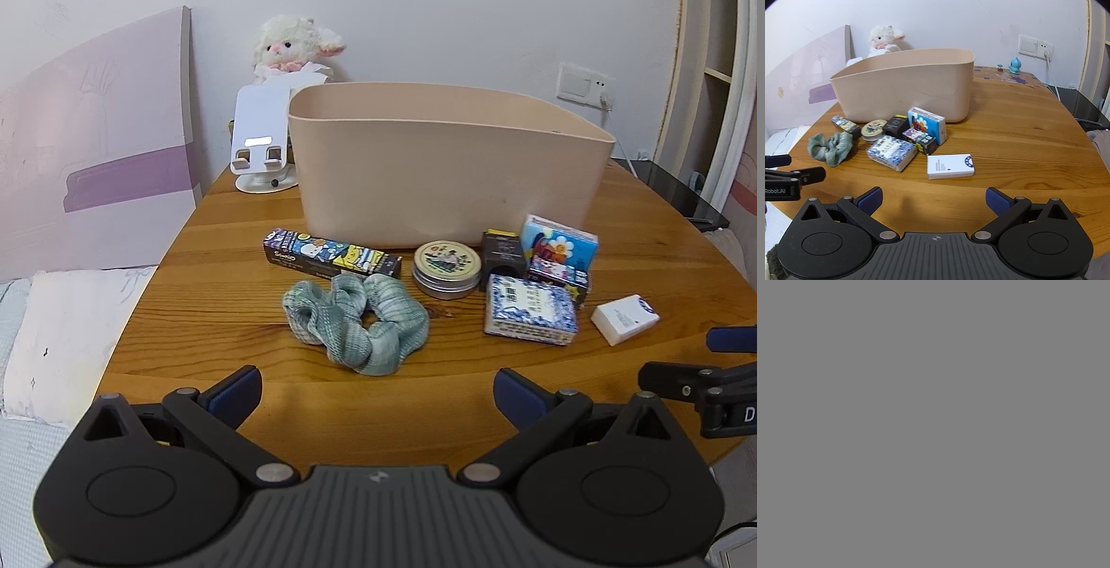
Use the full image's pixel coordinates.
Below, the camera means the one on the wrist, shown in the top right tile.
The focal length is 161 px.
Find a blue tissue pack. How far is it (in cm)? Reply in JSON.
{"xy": [927, 124], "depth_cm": 24.2}
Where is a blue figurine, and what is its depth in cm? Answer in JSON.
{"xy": [1014, 66], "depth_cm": 53.4}
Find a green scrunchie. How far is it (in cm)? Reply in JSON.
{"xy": [829, 148], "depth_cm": 24.7}
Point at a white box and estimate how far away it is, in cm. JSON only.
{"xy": [950, 166], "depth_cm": 20.8}
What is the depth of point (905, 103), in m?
0.27
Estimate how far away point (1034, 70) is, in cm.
57.5
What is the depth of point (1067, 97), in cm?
57.1
